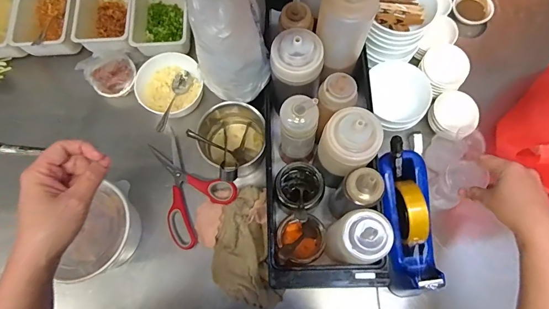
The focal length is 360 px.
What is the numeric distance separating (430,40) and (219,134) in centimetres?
39.5

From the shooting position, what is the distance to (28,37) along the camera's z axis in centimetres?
59.7

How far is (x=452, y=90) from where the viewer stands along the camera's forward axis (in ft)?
1.930

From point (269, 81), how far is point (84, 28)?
0.336m

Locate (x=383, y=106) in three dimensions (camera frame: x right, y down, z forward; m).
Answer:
(0.171, -0.076, 0.570)

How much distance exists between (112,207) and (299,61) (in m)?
0.310

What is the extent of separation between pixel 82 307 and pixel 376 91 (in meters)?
0.541

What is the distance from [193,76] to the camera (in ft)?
1.961

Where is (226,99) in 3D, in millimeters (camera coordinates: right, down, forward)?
(-69, -78, 514)

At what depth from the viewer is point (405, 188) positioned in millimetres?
503

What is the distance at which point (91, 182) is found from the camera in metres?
0.354

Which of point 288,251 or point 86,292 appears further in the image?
point 86,292

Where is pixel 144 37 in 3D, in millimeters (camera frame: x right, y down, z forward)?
(-216, -196, 603)

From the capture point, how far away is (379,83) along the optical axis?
576mm

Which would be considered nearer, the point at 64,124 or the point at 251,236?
the point at 251,236

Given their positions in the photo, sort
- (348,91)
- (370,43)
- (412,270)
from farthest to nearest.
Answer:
(370,43) > (412,270) > (348,91)

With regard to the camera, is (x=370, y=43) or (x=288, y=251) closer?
(x=288, y=251)

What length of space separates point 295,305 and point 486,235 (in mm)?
325

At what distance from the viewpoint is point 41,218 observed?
32.9 cm

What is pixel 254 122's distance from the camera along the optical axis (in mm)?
574

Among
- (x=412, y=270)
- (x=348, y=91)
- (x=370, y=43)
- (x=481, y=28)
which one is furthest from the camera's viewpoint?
(x=481, y=28)

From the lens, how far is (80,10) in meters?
0.589

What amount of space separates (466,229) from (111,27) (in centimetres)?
69.7
